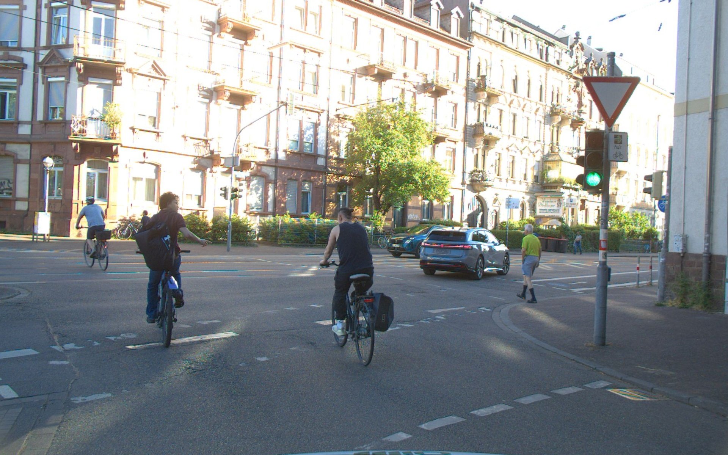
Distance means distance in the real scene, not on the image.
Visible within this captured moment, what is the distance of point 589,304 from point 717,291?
2.50 metres

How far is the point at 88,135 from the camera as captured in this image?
98.6 feet

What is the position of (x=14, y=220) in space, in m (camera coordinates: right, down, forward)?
(-18.15, -0.16, 31.27)

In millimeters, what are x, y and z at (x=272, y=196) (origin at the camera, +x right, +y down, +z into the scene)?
(-5951, -1566, 37406)

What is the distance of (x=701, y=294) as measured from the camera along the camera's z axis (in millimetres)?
12201

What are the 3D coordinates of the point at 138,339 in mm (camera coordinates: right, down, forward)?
(-2897, 1380, 7677)

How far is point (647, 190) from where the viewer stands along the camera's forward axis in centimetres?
1358

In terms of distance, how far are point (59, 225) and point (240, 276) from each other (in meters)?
18.9

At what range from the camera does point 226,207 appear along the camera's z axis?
32.9m

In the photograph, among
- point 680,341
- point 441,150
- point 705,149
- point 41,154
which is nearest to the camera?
point 680,341

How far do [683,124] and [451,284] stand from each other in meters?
6.91

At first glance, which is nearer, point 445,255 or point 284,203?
point 445,255

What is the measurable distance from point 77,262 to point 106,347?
11.4 m

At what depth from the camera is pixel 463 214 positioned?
50.5 metres

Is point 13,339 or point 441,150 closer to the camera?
point 13,339

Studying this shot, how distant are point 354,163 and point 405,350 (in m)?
32.2

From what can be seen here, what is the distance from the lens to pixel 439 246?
720 inches

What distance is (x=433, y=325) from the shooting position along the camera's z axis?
10.1 metres

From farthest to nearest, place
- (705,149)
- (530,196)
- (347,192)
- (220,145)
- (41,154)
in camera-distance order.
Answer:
1. (530,196)
2. (347,192)
3. (220,145)
4. (41,154)
5. (705,149)

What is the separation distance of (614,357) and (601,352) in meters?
0.31

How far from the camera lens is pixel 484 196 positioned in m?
52.6

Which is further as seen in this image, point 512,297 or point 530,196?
point 530,196

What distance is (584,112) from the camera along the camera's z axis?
206 ft
